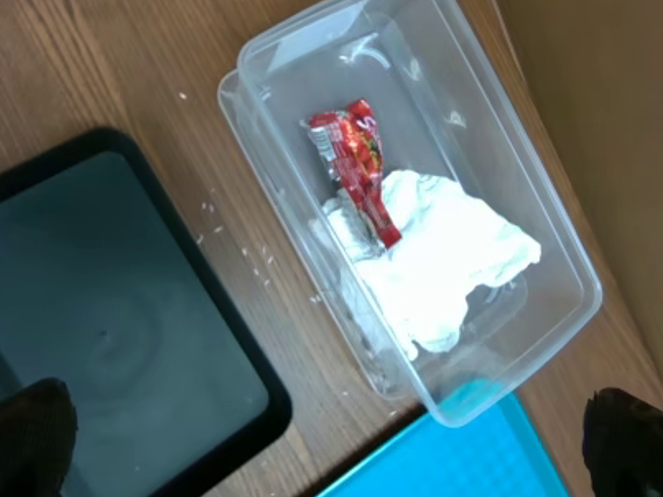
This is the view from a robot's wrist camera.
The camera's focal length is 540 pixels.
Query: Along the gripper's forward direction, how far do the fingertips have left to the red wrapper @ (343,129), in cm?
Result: 38.1
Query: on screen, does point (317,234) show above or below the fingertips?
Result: above
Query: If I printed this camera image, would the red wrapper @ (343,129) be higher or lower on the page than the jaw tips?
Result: higher
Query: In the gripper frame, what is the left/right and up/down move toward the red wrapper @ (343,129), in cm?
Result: right: 0.8, down: 6.1
